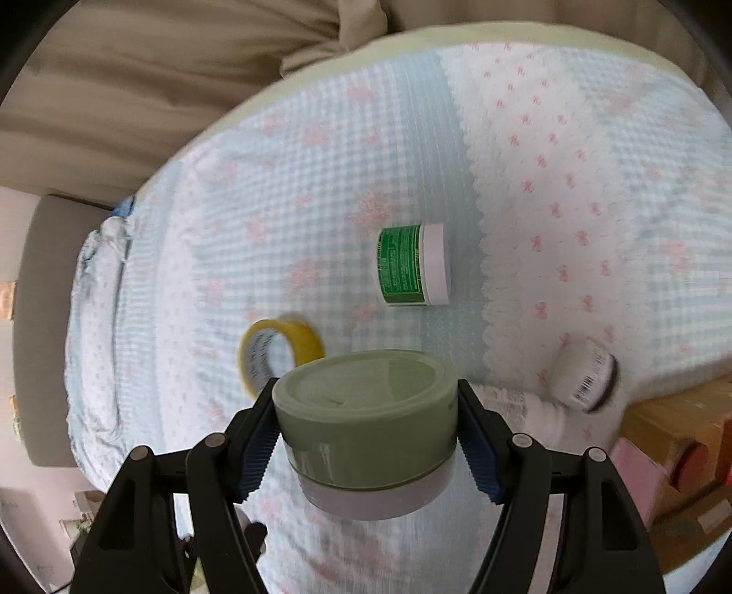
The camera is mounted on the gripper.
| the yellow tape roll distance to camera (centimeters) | 31.9 |
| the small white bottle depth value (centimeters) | 15.5 |
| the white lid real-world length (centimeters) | 6.3 |
